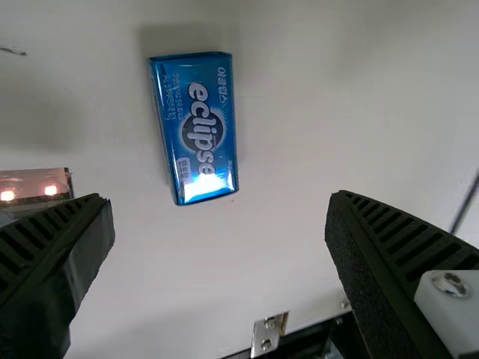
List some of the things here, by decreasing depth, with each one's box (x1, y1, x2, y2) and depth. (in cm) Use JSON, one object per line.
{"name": "silver metal hinge", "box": [251, 312, 288, 358], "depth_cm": 28.9}
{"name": "blue eclipse mint tin", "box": [149, 52, 239, 205], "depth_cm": 12.4}

